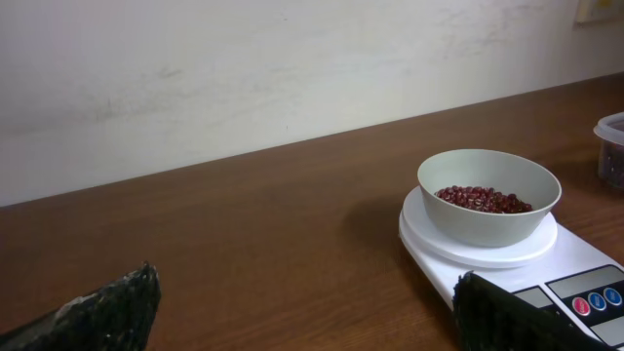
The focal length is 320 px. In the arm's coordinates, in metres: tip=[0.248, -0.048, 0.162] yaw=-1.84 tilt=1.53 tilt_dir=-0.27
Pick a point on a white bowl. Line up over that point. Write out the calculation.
White bowl: pixel (488, 169)
Spot straight below the gripper: below the picture
Gap right in the picture ≈ 0.181 m
Gap up in the picture ≈ 0.239 m
Picture right, in the arm's axes = (cos(yaw), sin(yaw)) = (cos(-1.84), sin(-1.84)) = (-0.266, -0.964)
Picture up, in the arm's axes = (-sin(yaw), cos(yaw)) = (0.964, -0.266)
Move = gap right × picture right + gap up × picture up = 0.181 × (-0.266, -0.964) + 0.239 × (0.964, -0.266) = (0.182, -0.238) m
Goal = tip + move = (0.248, -0.048) + (0.182, -0.238) = (0.430, -0.286) m
Length of the move = √(0.182² + (-0.238)²) = 0.300 m
Lined up already (within 0.02 m)? 0.300 ≥ 0.02, so no
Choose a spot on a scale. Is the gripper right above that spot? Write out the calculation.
Scale: pixel (551, 268)
Spot straight below the gripper: below the picture
Gap right in the picture ≈ 0.193 m
Gap up in the picture ≈ 0.136 m
Picture right, in the arm's axes = (cos(yaw), sin(yaw)) = (cos(-1.84), sin(-1.84)) = (-0.266, -0.964)
Picture up, in the arm's axes = (-sin(yaw), cos(yaw)) = (0.964, -0.266)
Move = gap right × picture right + gap up × picture up = 0.193 × (-0.266, -0.964) + 0.136 × (0.964, -0.266) = (0.080, -0.222) m
Goal = tip + move = (0.248, -0.048) + (0.080, -0.222) = (0.328, -0.270) m
Length of the move = √(0.080² + (-0.222)²) = 0.236 m
Lined up (within 0.02 m)? 0.236 ≥ 0.02, so no
